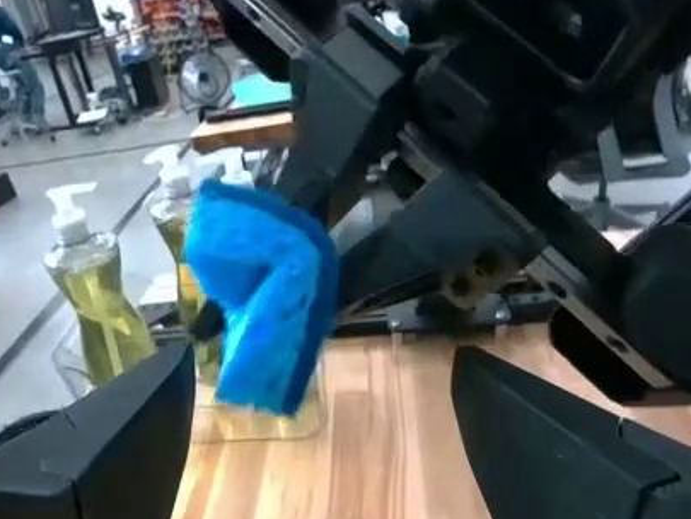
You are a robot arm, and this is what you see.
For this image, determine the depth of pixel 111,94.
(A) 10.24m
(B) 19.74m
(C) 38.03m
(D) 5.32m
D
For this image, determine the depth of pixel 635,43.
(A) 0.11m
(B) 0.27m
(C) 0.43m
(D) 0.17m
A
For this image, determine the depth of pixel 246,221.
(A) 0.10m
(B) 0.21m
A
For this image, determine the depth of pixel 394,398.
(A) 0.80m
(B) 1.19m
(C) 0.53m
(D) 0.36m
C
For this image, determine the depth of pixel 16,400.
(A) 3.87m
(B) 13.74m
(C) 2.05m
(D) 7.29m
C
